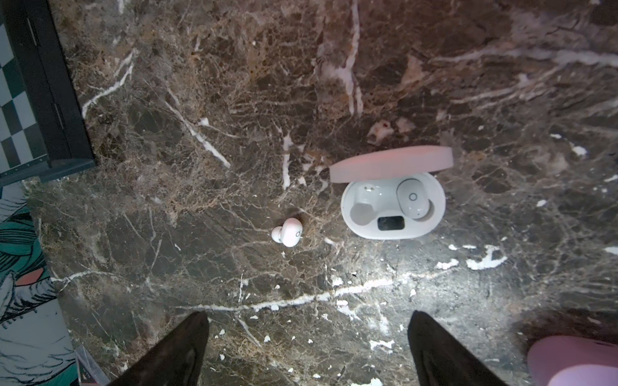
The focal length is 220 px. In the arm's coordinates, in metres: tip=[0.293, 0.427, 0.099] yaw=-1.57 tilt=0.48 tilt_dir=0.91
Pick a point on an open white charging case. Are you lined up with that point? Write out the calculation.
Open white charging case: at (393, 214)
Spot straight below the gripper: (343, 251)
Gap right in the image: about 0.034 m
Gap up in the image: about 0.034 m
Image right, in the arm's axes = (cos(yaw), sin(yaw)) = (cos(-1.57), sin(-1.57)) = (0.001, -1.000)
Image up, in the arm's axes = (-sin(yaw), cos(yaw)) = (1.000, 0.001)
Move = gap right * image right + gap up * image up = 0.034 * (0.001, -1.000) + 0.034 * (1.000, 0.001) = (0.034, -0.034) m
Goal = tip + move = (0.293, 0.427) + (0.034, -0.034) = (0.327, 0.393) m
Length of the move = sqrt(0.034^2 + (-0.034)^2) = 0.048 m
Lined up (within 0.02 m)? 0.048 >= 0.02, so no
